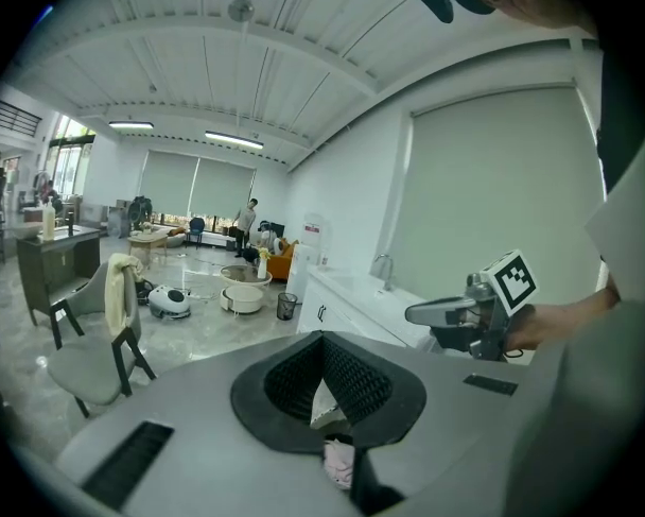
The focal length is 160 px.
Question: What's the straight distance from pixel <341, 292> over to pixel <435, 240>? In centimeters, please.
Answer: 84.7

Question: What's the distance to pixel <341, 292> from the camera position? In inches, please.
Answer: 38.6

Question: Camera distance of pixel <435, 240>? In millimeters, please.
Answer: 1098

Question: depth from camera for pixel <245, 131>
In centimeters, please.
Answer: 268.0

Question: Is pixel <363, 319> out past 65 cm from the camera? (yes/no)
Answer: yes

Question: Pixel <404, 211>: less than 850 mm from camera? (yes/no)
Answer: no

